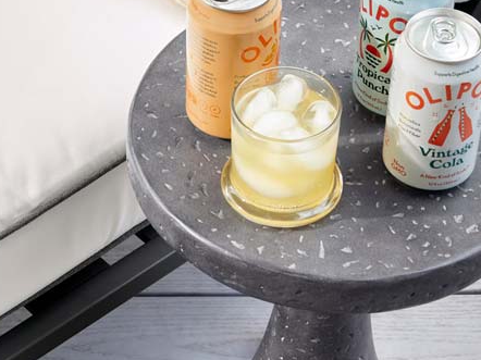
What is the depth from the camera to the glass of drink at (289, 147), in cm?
77.3
